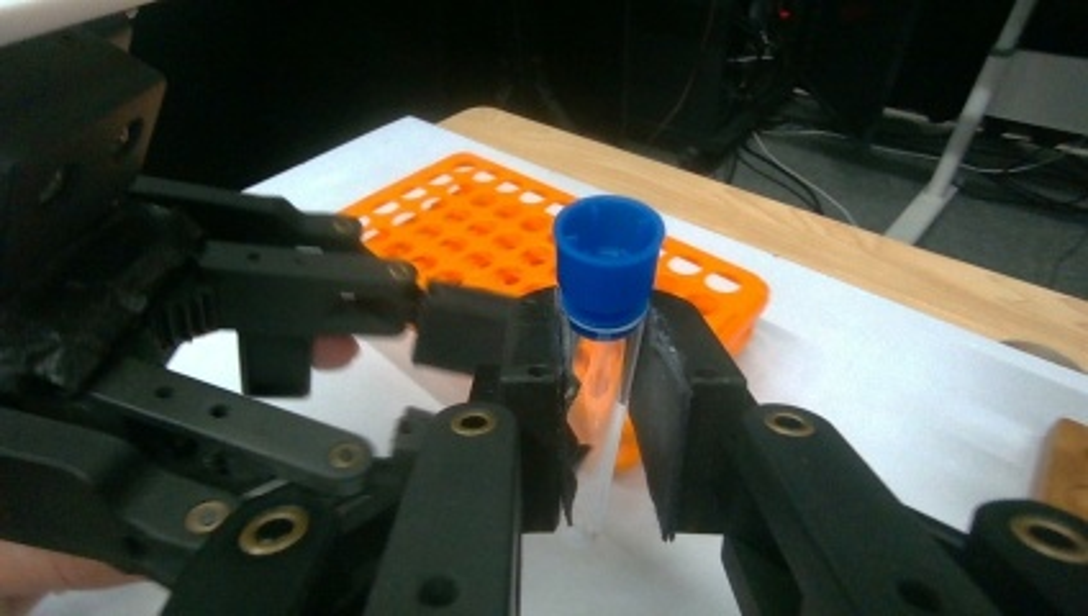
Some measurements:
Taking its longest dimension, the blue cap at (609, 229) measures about 1.9 centimetres.
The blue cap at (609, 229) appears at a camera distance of 7.3 centimetres.
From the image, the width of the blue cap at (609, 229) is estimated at 1.2 centimetres.
